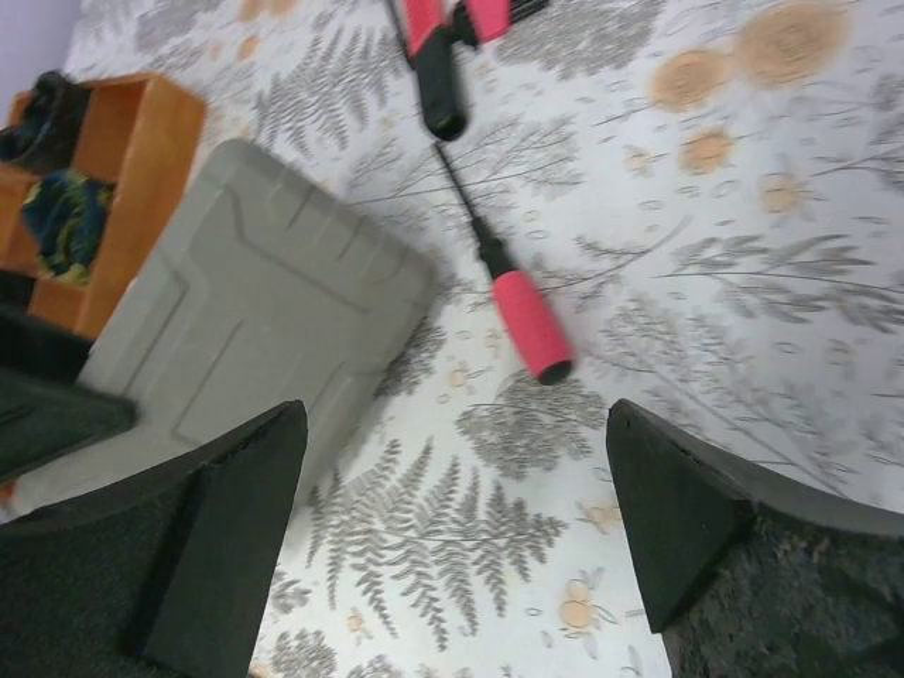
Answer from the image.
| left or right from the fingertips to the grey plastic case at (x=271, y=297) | Left |
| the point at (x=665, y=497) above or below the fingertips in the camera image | Below |
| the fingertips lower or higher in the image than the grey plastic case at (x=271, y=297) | Lower |
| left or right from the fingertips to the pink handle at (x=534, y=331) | Right |
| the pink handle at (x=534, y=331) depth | 246 mm |
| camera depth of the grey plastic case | 246 mm |
